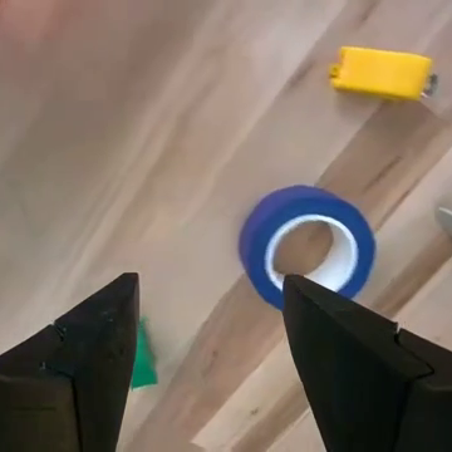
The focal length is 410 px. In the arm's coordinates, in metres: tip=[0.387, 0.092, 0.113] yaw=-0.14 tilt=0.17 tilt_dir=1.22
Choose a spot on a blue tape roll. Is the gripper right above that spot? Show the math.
Blue tape roll: pixel (309, 245)
Spot straight below the gripper: (188, 230)
Gap right in the picture ≈ 0.065 m
Gap up in the picture ≈ -0.009 m
Picture right, in the arm's axes = (cos(yaw), sin(yaw)) = (cos(-0.14), sin(-0.14)) = (0.990, -0.140)
Picture up, in the arm's axes = (-sin(yaw), cos(yaw)) = (0.140, 0.990)
Move = gap right × picture right + gap up × picture up = 0.065 × (0.990, -0.140) + (-0.009) × (0.140, 0.990) = (0.063, -0.018) m
Target = tip + move = (0.387, 0.092) + (0.063, -0.018) = (0.450, 0.074) m
Distance to move = √(0.063² + (-0.018)²) = 0.066 m
Lined up (within 0.02 m)? 0.066 ≥ 0.02, so no
